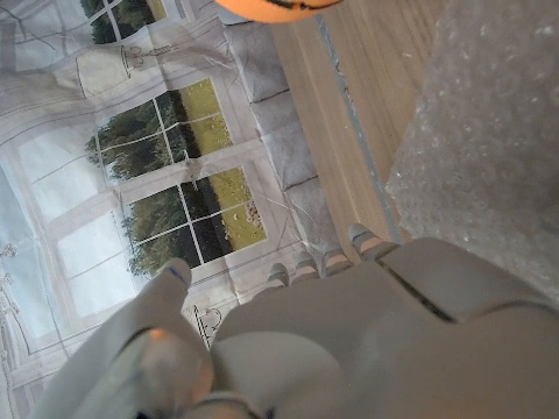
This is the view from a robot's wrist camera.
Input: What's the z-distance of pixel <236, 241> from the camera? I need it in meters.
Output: 0.472 meters
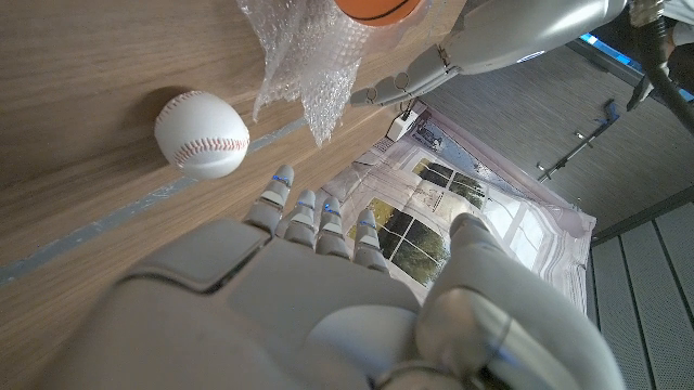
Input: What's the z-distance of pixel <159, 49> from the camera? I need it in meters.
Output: 0.186 meters
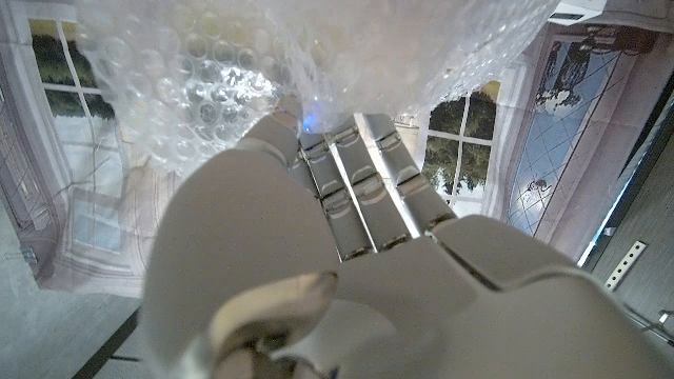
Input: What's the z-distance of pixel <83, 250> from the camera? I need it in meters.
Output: 0.630 meters
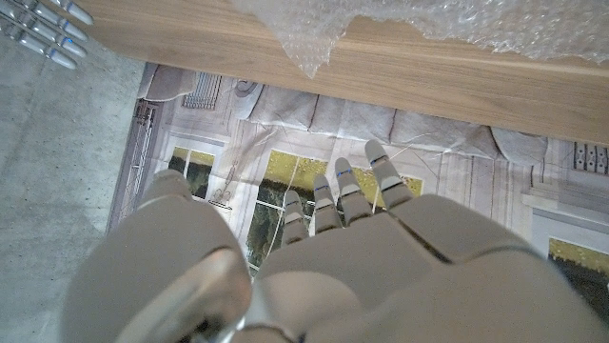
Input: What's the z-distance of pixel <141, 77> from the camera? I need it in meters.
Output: 0.746 meters
